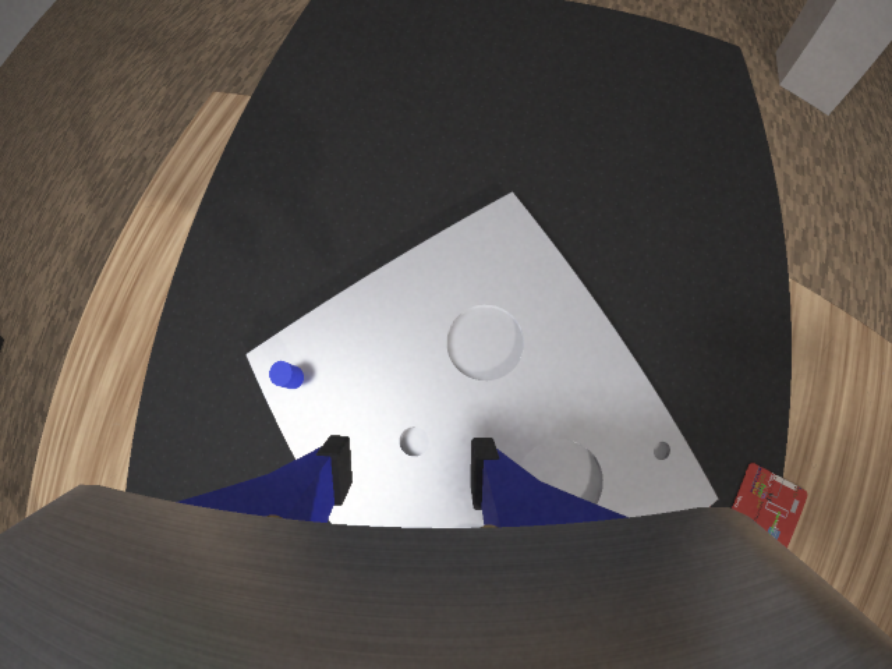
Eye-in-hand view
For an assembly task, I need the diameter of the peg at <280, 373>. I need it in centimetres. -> 1.3cm
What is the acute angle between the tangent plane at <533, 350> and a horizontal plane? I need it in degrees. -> 0 deg
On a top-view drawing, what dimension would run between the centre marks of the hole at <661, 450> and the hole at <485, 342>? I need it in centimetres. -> 10.4cm
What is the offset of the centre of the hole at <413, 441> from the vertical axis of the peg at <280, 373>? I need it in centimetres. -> 7.1cm
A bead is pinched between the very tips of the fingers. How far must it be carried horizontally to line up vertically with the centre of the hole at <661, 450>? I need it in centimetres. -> 11.2cm
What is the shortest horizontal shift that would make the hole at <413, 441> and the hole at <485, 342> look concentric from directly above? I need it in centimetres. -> 5.9cm
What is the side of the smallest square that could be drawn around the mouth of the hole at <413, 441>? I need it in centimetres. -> 1.4cm
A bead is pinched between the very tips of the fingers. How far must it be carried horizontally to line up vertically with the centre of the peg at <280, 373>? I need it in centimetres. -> 8.2cm
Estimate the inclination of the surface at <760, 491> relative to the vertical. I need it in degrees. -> 90 deg
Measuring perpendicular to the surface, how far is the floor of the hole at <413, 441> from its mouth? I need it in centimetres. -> 0.7cm
